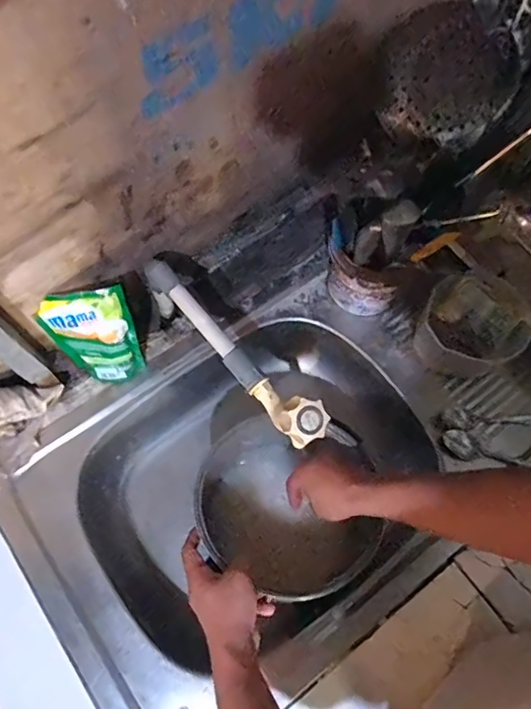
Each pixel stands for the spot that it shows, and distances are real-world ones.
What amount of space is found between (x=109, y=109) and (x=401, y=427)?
57.1 centimetres

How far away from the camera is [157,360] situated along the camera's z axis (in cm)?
71.8

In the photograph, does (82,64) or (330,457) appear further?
(330,457)

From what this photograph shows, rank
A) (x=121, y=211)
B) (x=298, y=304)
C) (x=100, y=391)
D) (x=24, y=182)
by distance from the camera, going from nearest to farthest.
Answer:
(x=24, y=182), (x=121, y=211), (x=100, y=391), (x=298, y=304)

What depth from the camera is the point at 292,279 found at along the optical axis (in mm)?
776

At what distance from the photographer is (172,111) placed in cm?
48.9

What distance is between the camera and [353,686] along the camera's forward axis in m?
0.555

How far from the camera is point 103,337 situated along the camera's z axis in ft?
2.020

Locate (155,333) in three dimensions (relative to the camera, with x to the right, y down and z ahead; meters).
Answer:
(-0.169, -0.030, 0.744)

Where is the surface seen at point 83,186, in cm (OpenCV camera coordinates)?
(-17.9, -16.4, 48.2)

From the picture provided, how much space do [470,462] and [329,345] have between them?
0.877 feet

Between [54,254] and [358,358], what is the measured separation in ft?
1.475

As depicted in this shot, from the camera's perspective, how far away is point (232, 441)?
722 mm

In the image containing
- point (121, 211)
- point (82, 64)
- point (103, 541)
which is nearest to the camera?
point (82, 64)

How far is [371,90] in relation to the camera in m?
0.588

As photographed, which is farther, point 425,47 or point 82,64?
point 425,47

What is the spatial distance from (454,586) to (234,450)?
1.125 feet

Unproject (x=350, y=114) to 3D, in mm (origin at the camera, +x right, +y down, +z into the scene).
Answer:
(103, -292, 612)

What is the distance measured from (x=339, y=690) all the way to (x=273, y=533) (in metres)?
0.203

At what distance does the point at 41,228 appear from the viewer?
0.486 metres

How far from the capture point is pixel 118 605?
0.582 meters

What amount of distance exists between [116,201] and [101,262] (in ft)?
0.300

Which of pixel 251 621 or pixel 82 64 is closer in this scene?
pixel 82 64
